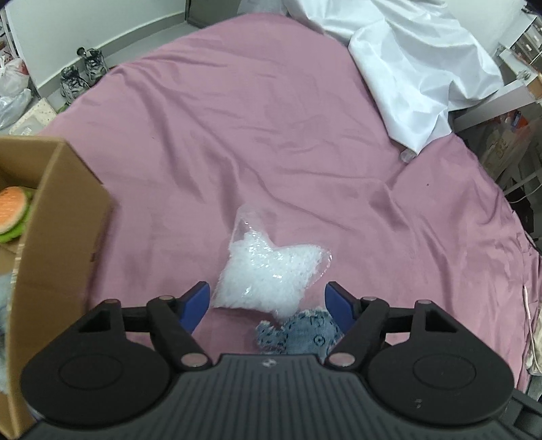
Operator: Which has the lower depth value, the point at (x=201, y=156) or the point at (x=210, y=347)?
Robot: point at (x=210, y=347)
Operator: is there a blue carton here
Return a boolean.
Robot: False
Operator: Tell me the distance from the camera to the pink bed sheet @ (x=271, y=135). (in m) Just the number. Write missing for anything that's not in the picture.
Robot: 0.252
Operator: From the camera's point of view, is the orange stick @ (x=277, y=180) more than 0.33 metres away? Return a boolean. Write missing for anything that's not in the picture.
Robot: missing
